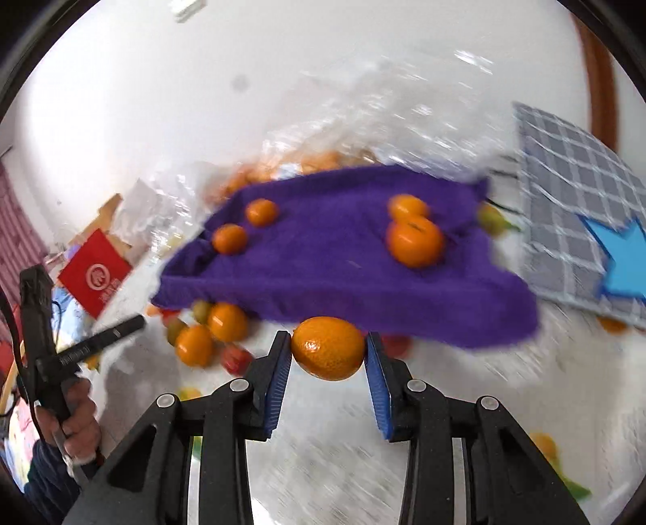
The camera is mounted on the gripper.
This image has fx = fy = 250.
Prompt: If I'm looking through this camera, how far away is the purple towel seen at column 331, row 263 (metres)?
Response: About 0.229 metres

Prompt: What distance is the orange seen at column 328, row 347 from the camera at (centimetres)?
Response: About 10.2 centimetres

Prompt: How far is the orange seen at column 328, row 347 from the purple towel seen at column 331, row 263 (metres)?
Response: About 0.134 metres

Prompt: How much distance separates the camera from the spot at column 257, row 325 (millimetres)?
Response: About 207 millimetres

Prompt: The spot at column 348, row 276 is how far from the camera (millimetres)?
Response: About 211 millimetres

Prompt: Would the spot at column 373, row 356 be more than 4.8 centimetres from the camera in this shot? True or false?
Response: True

